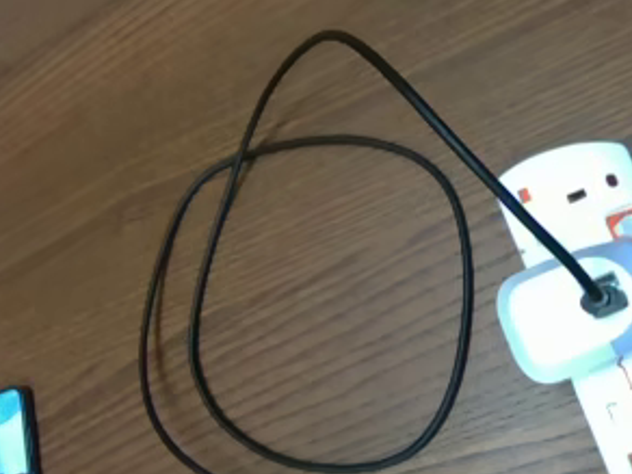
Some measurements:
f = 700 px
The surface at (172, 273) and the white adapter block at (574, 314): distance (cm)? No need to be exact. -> 26 cm
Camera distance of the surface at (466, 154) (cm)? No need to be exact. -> 34 cm
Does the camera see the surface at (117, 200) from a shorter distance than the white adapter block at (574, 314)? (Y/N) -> N
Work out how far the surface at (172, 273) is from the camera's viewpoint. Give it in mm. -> 457 mm
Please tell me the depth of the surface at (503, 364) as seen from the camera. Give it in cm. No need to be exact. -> 35 cm
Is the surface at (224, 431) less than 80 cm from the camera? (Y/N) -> Y
